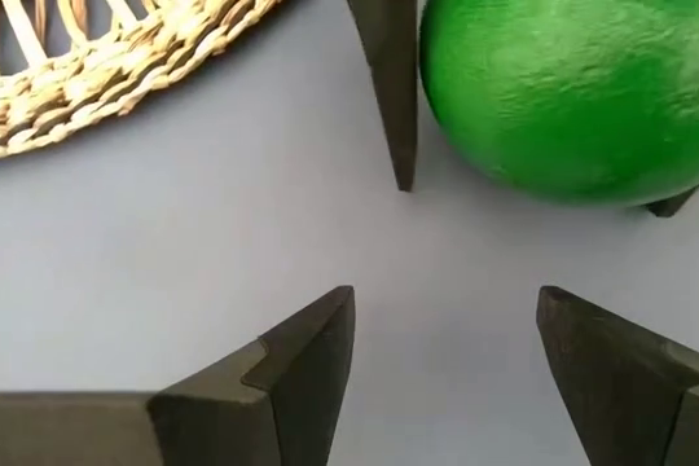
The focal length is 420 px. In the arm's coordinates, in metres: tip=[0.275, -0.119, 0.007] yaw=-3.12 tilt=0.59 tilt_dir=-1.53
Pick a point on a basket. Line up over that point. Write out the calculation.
Basket: at (87, 84)
Spot straight below the gripper: (443, 314)
Error right in the picture ≈ -0.122 m
Error up in the picture ≈ 0.079 m
Picture right, in the arm's axes = (cos(yaw), sin(yaw)) = (cos(-3.12), sin(-3.12)) = (-1.000, -0.022)
Picture up, in the arm's axes = (-sin(yaw), cos(yaw)) = (0.022, -1.000)
Move = error right × picture right + error up × picture up = -0.122 × (-1.000, -0.022) + 0.079 × (0.022, -1.000) = (0.124, -0.076) m
New position = tip + move = (0.275, -0.119) + (0.124, -0.076) = (0.399, -0.195) m
Length of the move = √(0.124² + (-0.076)²) = 0.145 m
Lined up already (within 0.02 m)? 0.145 ≥ 0.02, so no
